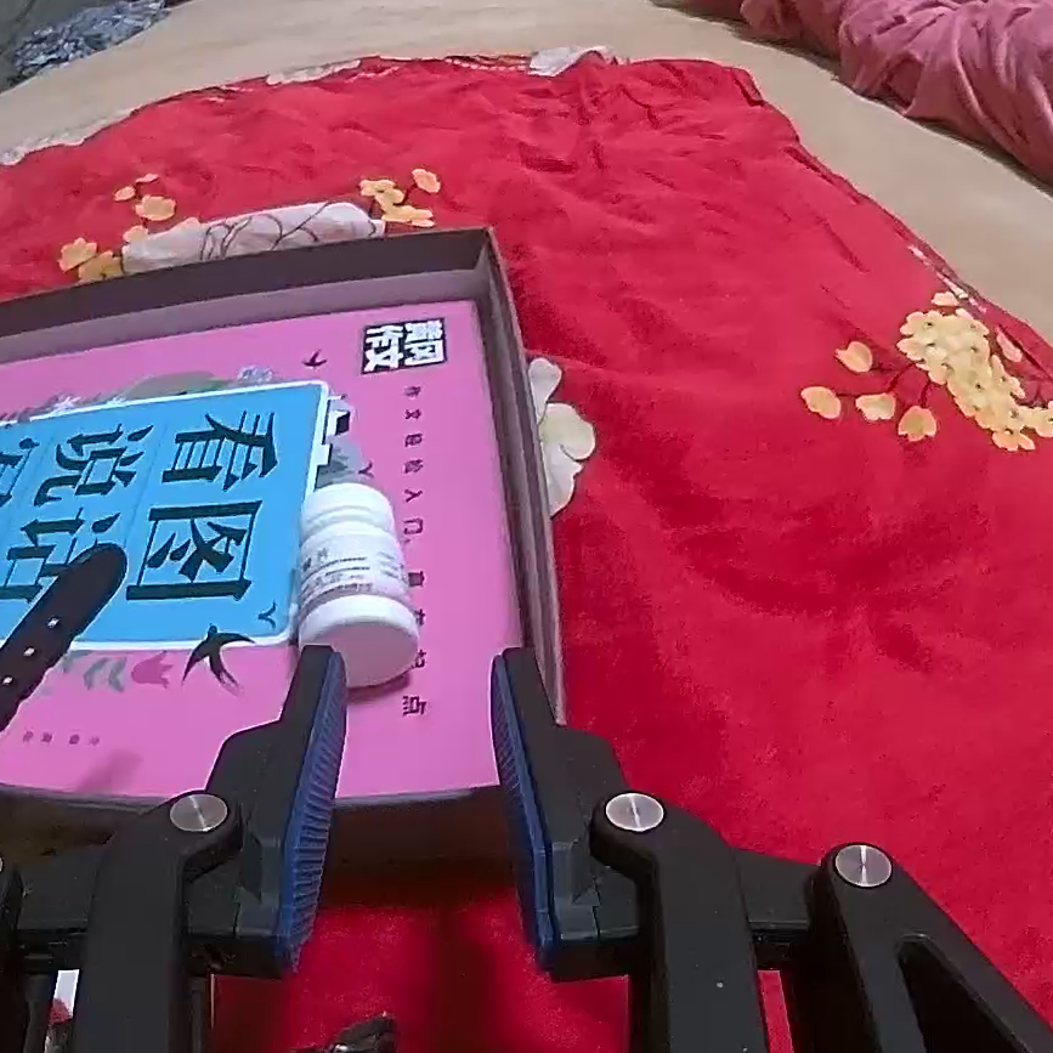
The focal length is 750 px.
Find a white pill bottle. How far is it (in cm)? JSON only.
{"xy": [352, 587], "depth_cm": 16.3}
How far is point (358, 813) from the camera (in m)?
0.123
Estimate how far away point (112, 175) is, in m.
0.470
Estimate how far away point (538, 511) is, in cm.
17.4
